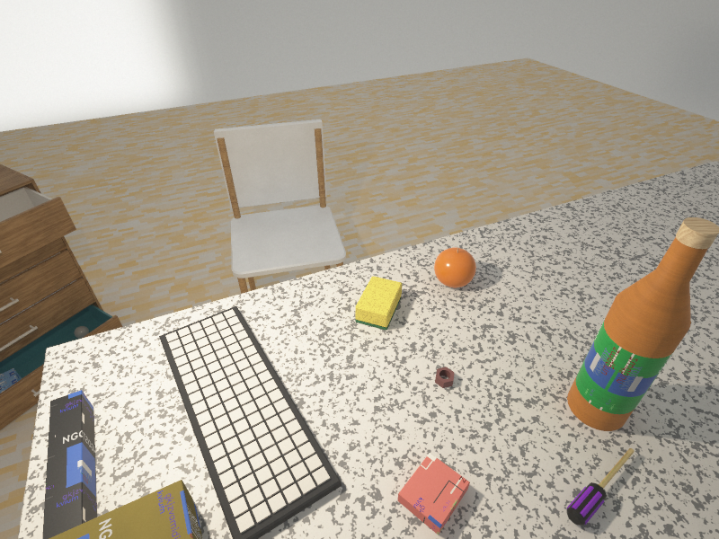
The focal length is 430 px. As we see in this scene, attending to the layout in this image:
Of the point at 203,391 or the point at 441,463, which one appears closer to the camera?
the point at 441,463

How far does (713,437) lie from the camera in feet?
1.870

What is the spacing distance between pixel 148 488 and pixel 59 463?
0.104m

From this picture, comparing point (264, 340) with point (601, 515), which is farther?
point (264, 340)

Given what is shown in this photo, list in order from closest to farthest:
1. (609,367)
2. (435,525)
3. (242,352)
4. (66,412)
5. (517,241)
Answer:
(435,525)
(609,367)
(66,412)
(242,352)
(517,241)

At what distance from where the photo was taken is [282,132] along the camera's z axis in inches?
67.79

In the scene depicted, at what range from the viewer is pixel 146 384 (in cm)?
64.1

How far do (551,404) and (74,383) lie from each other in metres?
0.694

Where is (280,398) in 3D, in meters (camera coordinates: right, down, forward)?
(-0.109, 0.179, 0.603)

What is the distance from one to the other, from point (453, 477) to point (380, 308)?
0.915ft

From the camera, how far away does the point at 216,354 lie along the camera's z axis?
0.667 meters

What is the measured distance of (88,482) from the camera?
1.659ft

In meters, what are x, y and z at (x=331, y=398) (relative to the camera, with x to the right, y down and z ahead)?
(-0.040, 0.184, 0.620)

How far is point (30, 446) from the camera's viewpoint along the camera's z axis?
1574mm

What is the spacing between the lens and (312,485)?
0.509m

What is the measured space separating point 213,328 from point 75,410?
213 mm

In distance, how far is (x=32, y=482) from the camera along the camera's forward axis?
53.1cm

